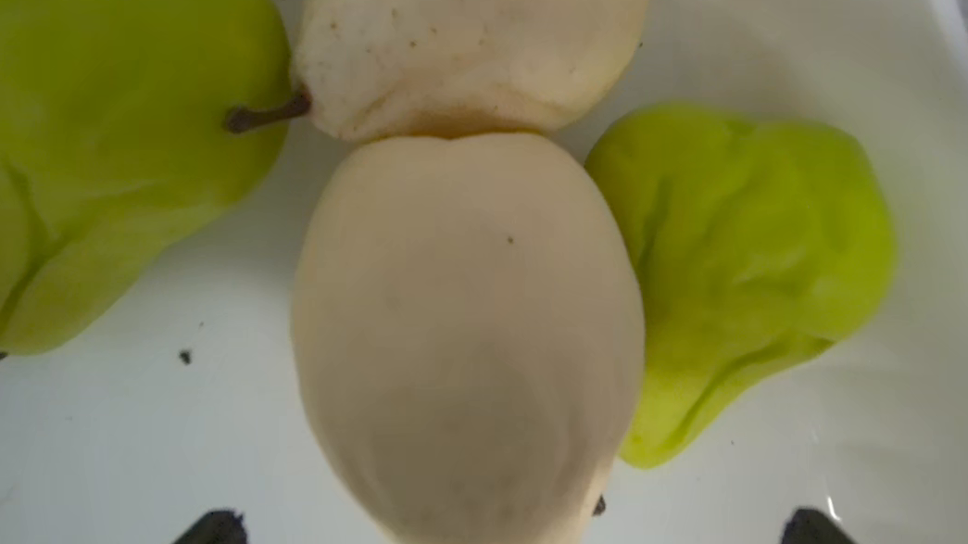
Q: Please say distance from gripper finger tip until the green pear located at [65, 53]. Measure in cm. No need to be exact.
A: Around 11cm
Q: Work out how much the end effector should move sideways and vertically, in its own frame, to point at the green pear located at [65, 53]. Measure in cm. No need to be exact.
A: 8cm to the left, 6cm up
